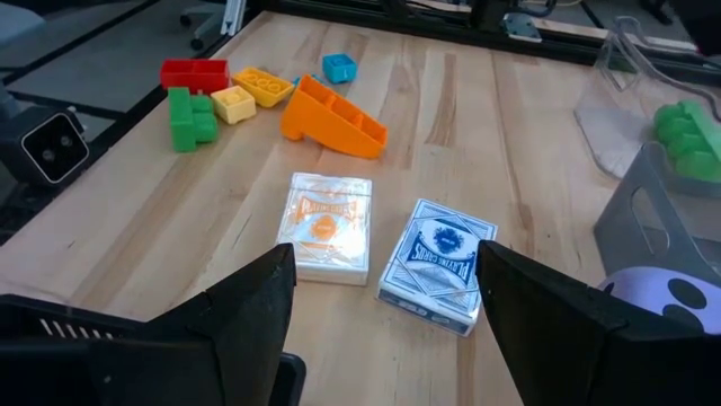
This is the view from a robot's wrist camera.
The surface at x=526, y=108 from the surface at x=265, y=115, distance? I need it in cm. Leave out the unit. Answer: 32
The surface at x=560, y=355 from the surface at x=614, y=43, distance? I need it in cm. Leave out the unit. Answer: 45
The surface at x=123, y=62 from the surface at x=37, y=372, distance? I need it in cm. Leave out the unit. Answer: 252
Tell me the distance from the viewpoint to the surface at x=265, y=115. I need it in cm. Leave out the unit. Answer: 39
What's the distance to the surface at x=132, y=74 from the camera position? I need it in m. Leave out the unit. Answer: 1.96
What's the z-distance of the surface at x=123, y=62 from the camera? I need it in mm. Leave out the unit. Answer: 2051
